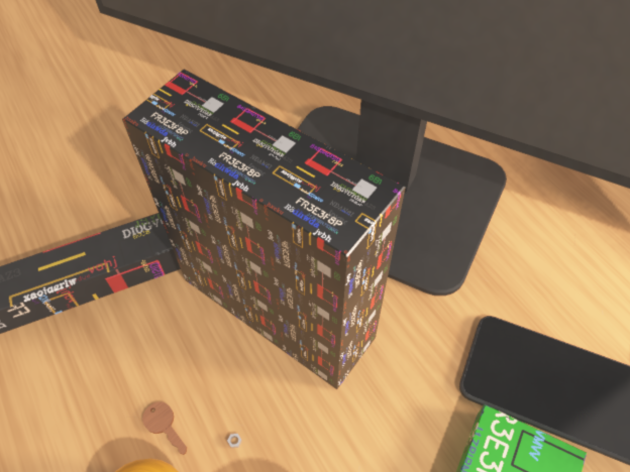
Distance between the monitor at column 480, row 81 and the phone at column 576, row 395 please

Around 10.1 inches

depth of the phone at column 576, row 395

Around 18.6 inches

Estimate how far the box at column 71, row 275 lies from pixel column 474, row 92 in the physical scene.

Around 14.3 inches

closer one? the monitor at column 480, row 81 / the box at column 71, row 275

The monitor

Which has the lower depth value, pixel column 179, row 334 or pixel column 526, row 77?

Pixel column 526, row 77

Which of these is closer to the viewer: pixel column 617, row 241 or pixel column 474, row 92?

Pixel column 474, row 92

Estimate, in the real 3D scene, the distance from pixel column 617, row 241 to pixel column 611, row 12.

Around 10.8 inches

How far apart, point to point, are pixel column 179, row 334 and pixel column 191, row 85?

Around 9.1 inches

